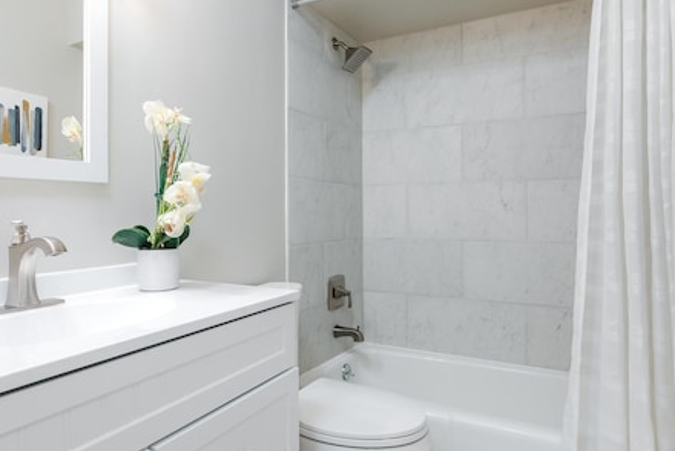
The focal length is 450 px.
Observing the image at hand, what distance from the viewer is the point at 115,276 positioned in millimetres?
1236

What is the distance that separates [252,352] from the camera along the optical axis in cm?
101

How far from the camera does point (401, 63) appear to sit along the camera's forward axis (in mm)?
2525

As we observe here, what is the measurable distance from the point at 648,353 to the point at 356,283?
57.1 inches

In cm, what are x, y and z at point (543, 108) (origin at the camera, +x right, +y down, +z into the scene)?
(101, -58, 219)

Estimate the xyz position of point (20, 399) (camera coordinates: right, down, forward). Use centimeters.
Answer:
(-41, 22, 57)

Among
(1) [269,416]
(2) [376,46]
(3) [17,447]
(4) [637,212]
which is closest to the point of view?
(3) [17,447]

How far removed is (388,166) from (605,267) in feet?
4.45

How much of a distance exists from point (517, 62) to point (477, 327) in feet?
4.46

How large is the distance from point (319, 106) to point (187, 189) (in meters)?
1.19

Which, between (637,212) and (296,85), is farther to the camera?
(296,85)

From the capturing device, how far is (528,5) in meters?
2.16

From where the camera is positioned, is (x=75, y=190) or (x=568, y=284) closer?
(x=75, y=190)

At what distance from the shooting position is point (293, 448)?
3.81ft

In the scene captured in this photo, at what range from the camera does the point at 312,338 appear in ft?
6.95

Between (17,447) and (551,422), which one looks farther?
(551,422)

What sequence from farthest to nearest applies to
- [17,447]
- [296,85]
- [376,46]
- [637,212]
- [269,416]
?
[376,46], [296,85], [637,212], [269,416], [17,447]

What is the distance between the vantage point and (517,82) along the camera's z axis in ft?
7.35

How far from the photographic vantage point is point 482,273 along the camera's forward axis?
2.33 meters

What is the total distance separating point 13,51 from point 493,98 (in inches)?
79.7

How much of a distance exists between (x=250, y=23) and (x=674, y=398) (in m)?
1.94

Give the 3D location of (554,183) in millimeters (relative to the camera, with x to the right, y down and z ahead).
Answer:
(1049, -206, 2171)

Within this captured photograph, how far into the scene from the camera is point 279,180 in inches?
76.7
